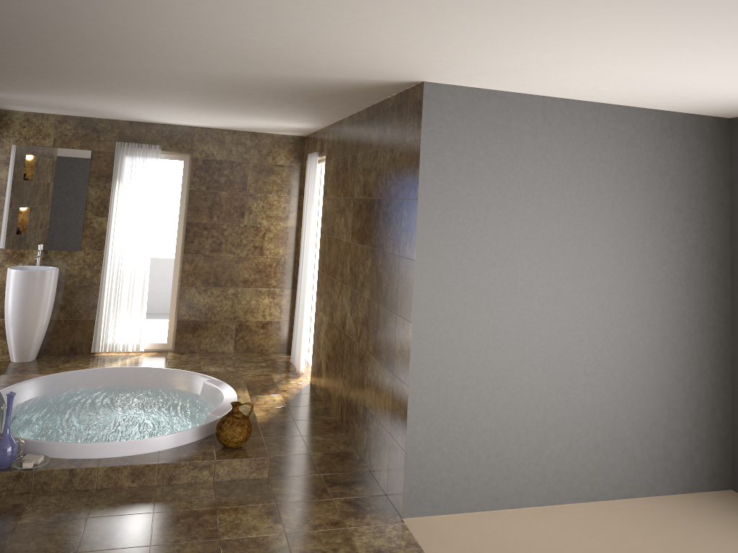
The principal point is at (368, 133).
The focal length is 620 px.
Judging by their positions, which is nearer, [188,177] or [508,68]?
[508,68]

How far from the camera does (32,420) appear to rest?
437cm

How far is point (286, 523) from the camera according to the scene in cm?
336

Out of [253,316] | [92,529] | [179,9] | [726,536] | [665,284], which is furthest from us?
[253,316]

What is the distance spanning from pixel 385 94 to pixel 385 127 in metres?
0.26

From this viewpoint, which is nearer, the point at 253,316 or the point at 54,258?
the point at 54,258

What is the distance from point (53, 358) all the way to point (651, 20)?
21.0ft

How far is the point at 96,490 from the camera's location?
3.60 meters

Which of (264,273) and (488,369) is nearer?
(488,369)

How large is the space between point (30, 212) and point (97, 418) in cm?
283

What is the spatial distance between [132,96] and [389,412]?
3.14 meters

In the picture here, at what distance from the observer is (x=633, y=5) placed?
2.23 metres

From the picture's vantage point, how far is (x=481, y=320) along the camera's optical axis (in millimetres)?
3741

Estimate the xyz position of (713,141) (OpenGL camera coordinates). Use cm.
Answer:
(242, -6, -437)

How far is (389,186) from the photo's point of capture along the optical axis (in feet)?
13.9

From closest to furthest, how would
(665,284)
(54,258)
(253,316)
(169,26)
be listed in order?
(169,26), (665,284), (54,258), (253,316)

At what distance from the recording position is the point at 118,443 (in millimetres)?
3792

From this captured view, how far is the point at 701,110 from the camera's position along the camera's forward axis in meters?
4.19

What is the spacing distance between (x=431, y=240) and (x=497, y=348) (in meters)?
0.78

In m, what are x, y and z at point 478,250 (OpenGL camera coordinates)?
(0.67, -0.71, -3.78)

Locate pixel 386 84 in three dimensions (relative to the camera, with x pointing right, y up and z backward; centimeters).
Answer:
(11, 31, -395)

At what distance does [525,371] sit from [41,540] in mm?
2720

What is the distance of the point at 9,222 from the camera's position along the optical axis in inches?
254
